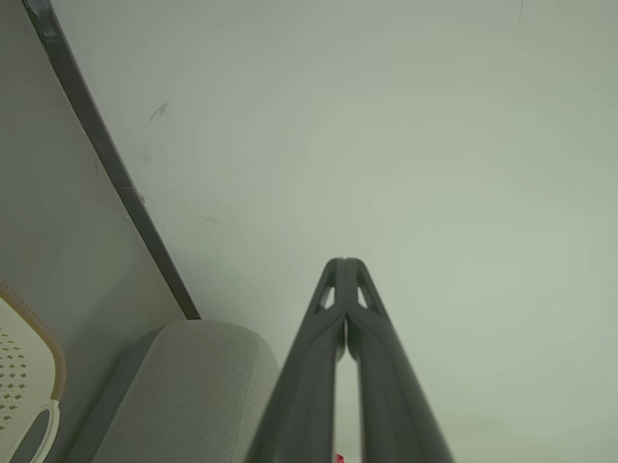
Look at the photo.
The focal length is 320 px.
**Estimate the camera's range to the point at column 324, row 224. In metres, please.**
0.778

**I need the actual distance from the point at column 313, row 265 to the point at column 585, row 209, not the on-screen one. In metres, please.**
0.715

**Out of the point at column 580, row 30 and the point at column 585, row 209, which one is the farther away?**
point at column 585, row 209

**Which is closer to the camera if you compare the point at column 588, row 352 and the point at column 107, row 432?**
point at column 107, row 432

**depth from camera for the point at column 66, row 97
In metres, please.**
0.670

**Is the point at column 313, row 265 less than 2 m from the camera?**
yes

